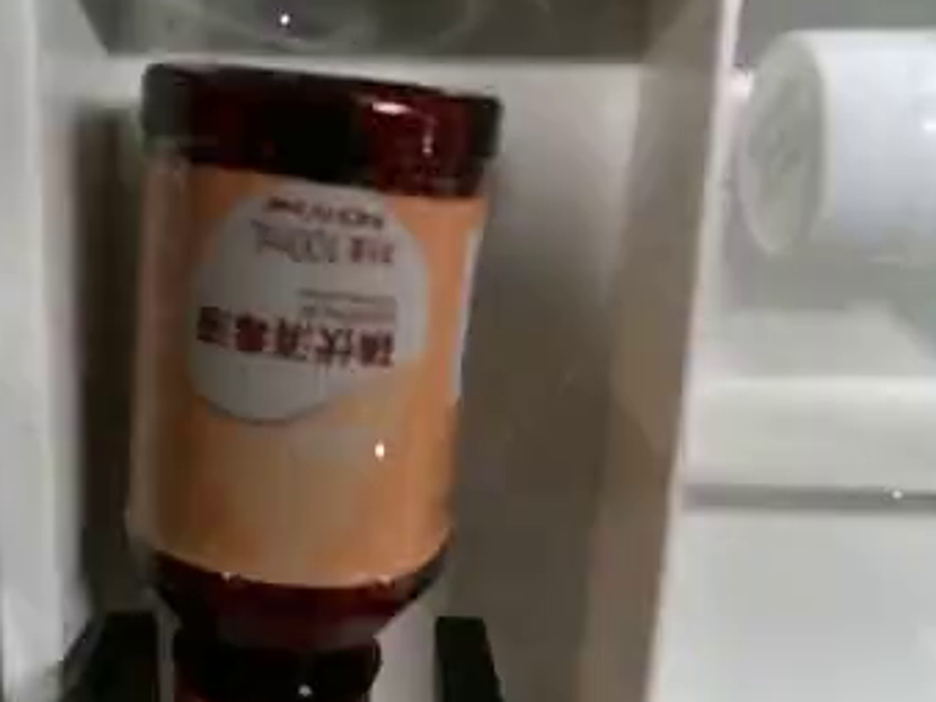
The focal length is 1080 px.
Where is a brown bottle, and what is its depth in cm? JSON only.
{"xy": [310, 203], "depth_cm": 11.0}
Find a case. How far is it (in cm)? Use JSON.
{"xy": [868, 543], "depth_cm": 17.3}
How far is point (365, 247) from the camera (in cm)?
11.2
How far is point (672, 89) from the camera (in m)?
0.137
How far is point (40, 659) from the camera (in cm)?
14.1
